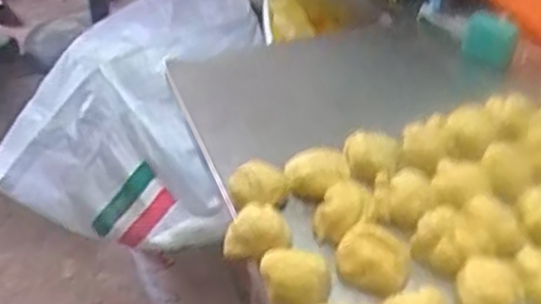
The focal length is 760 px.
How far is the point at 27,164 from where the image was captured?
849 mm

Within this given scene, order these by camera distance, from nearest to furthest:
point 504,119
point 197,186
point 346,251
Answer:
point 346,251, point 504,119, point 197,186

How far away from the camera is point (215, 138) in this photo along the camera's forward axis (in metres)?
0.859

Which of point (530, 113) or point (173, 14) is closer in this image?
point (530, 113)

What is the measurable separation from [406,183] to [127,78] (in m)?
0.369

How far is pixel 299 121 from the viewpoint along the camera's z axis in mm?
832

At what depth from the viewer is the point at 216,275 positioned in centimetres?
94.2

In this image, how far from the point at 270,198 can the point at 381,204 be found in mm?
82

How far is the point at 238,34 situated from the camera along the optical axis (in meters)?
0.883

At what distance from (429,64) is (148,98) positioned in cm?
30.2

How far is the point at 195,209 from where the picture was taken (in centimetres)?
91.5

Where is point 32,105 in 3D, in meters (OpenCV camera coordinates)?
(-0.291, -0.057, 0.937)

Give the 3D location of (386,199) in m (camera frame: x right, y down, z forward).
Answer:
(0.085, 0.035, 0.557)

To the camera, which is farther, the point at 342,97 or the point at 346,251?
the point at 342,97

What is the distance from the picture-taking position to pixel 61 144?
850 millimetres

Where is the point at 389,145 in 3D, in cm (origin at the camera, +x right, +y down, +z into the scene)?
(9.3, -0.5, 59.2)

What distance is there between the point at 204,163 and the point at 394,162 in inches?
13.51

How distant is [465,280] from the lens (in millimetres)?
478

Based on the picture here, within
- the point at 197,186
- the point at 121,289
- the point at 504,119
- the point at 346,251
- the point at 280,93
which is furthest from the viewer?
the point at 121,289

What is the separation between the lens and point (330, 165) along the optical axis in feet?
1.877

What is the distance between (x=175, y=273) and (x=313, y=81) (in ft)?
1.074

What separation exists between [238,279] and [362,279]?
464 millimetres

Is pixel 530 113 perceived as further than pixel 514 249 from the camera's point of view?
Yes
